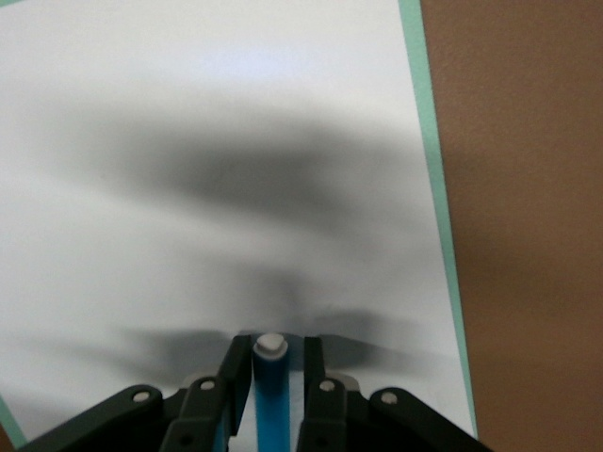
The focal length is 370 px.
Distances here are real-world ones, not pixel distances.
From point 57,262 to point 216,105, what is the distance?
0.094 m

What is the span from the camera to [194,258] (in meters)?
0.154

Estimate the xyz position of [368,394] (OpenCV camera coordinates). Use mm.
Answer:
(31, 80, 174)

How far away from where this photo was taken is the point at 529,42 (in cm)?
13.8

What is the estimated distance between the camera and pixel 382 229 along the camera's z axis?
15.3cm

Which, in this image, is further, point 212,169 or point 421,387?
point 421,387

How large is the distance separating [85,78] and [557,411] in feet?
0.858

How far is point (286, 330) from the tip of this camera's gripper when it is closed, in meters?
0.014

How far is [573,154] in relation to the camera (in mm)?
149

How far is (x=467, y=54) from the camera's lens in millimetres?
138

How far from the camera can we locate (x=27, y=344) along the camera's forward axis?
163 millimetres

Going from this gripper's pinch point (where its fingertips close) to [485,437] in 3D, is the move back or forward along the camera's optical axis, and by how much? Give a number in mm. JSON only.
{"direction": "forward", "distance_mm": 22}

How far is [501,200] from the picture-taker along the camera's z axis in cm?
15.3

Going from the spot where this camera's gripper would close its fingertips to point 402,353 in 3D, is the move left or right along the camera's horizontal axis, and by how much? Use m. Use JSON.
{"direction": "right", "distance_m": 0.057}

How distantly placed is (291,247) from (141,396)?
7.6 cm

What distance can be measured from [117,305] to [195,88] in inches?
3.87

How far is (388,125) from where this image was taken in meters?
0.143

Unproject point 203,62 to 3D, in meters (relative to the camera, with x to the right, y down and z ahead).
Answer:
(-0.037, -0.062, 0.135)

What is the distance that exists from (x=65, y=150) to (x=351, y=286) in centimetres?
12.9

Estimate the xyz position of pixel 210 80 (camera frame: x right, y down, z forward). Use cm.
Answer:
(-3.5, -5.5, 13.6)

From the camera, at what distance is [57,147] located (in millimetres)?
141

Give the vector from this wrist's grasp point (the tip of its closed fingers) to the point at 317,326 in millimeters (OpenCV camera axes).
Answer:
(17, -15, 0)

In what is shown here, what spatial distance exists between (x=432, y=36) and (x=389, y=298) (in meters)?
0.107

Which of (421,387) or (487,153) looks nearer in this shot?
(487,153)

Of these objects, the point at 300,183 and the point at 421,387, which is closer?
the point at 300,183
